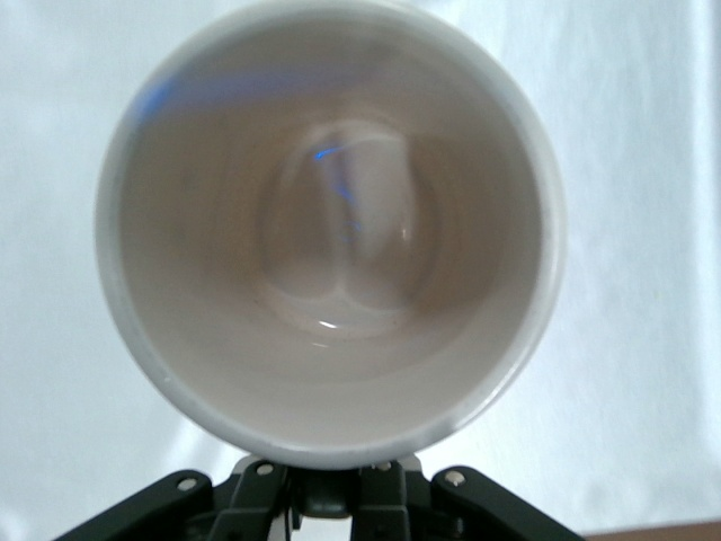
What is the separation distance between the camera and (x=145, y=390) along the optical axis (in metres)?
0.265

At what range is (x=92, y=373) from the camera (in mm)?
263

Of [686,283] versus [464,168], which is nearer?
[464,168]

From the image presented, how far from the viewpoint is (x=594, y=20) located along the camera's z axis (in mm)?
263

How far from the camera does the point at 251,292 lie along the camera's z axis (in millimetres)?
158

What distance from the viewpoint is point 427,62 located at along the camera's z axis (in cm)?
12.4

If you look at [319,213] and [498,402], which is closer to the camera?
[319,213]

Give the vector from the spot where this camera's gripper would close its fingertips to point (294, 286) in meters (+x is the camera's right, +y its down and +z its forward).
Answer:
(-0.016, -0.054, 0.007)

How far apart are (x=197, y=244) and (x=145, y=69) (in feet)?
0.615

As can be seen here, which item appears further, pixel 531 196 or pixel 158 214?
pixel 531 196

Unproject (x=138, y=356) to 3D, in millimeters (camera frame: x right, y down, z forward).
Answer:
(-44, 17, 85)

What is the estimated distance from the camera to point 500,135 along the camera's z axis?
0.560ft

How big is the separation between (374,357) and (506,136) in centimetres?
10.8

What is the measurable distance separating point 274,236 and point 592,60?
0.756ft

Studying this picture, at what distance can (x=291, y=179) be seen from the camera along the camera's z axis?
0.168 m

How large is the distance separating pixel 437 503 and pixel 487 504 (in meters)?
0.013

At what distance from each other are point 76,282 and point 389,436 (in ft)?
0.811

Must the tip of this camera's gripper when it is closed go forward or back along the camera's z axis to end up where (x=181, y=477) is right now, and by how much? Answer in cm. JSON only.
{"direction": "back", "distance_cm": 5.4}

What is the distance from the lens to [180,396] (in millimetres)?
84

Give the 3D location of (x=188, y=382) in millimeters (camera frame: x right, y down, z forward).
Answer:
(-35, 22, 86)

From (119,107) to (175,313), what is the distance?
21.3 cm

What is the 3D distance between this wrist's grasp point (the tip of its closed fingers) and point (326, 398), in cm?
6.5

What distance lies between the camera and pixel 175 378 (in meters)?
0.085

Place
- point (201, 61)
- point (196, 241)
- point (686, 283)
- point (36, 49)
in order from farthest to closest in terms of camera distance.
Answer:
point (686, 283), point (36, 49), point (196, 241), point (201, 61)

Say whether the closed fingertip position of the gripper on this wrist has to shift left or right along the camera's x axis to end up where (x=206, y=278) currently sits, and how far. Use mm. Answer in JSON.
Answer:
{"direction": "left", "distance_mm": 35}

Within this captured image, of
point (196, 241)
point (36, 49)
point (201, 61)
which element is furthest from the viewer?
point (36, 49)

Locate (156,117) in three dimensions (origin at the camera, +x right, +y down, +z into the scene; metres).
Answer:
(-0.046, -0.034, 0.095)
